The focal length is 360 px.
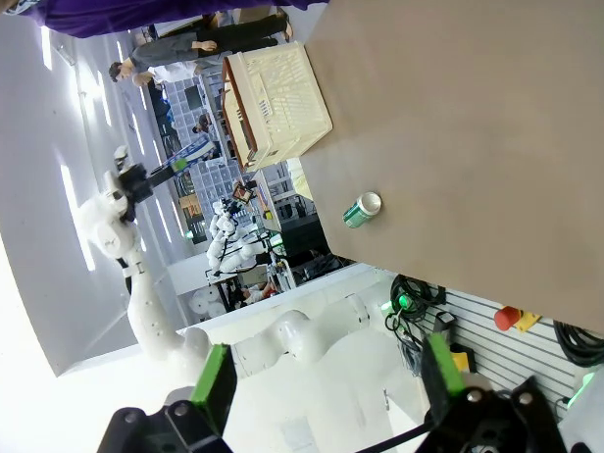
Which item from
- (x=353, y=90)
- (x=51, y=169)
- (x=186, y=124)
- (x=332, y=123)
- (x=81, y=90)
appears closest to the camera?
(x=353, y=90)

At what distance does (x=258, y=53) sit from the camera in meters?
0.771

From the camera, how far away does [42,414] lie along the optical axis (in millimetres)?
1587

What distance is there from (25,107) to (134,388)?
241.1 centimetres

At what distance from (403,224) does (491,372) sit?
1.312 feet

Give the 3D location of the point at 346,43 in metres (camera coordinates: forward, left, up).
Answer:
(0.609, -0.083, 0.346)

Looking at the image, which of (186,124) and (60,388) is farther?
(186,124)

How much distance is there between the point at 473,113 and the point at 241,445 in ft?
7.111

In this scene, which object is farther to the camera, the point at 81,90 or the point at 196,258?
the point at 196,258

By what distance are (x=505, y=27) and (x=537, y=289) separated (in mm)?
305

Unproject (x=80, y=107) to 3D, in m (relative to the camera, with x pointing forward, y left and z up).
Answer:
(3.600, 2.702, 1.471)

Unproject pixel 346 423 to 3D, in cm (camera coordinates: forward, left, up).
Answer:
(201.4, -28.2, -124.9)

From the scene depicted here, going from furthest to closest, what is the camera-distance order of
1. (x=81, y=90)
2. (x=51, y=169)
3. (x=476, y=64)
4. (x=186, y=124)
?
(x=186, y=124) > (x=81, y=90) > (x=51, y=169) > (x=476, y=64)

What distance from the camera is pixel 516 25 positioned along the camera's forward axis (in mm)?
271

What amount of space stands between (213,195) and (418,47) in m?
5.297

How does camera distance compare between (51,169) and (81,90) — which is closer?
(51,169)

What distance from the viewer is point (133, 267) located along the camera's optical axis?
0.856 m

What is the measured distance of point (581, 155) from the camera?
10.16 inches

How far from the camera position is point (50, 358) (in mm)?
1677

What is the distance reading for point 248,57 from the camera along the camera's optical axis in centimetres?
76.4

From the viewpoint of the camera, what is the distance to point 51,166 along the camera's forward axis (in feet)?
8.396

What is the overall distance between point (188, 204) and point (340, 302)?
4979 mm

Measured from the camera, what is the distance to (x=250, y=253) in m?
2.987
